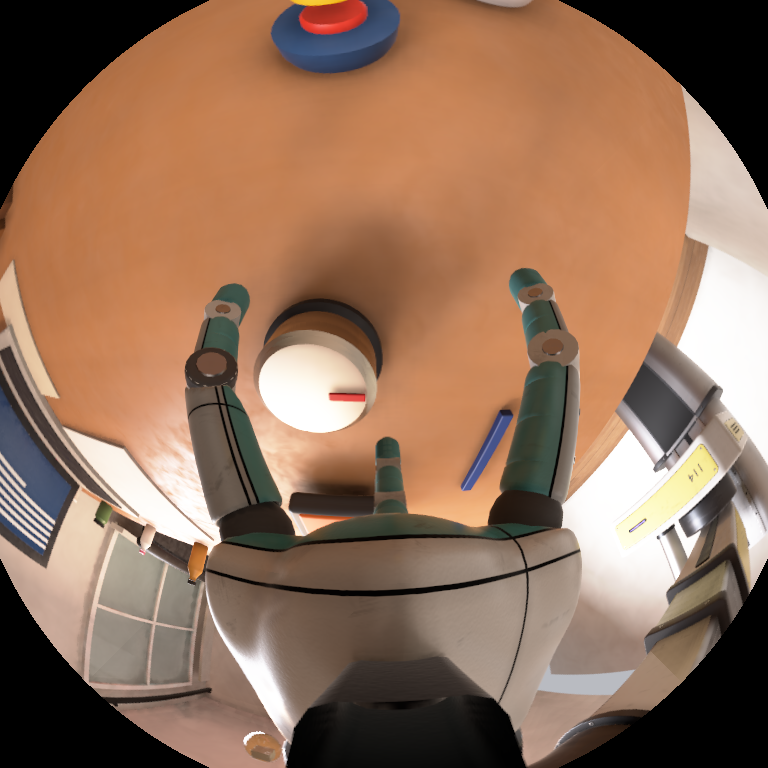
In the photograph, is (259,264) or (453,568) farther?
(259,264)

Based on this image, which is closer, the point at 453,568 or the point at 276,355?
the point at 453,568

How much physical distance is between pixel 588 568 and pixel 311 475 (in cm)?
376.5

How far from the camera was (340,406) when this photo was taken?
157 mm

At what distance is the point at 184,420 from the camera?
0.732 ft

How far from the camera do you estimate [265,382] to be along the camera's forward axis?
14.3 cm

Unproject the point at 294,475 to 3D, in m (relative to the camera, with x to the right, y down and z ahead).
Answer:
(-0.108, 0.111, 0.282)

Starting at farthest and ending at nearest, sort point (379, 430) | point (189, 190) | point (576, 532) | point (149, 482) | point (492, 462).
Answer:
point (576, 532)
point (149, 482)
point (492, 462)
point (379, 430)
point (189, 190)

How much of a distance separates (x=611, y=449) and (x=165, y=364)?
3352 mm

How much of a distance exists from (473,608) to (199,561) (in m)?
0.919

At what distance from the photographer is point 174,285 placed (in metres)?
0.139

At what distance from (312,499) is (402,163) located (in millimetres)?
321

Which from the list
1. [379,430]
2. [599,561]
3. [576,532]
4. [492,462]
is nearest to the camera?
[379,430]

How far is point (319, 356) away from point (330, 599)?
0.408 ft

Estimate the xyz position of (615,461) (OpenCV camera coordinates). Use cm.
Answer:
(259.4, 86.8, 191.4)

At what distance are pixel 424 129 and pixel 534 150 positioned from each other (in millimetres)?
76

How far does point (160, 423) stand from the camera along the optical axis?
0.226 m

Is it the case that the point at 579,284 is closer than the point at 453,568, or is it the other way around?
the point at 453,568

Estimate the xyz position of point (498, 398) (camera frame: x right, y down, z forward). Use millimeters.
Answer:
(107, 14, 222)

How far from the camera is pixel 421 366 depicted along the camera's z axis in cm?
19.7

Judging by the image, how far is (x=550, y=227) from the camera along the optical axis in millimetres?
130

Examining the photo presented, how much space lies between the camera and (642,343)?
18.8cm

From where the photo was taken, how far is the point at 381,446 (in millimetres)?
178
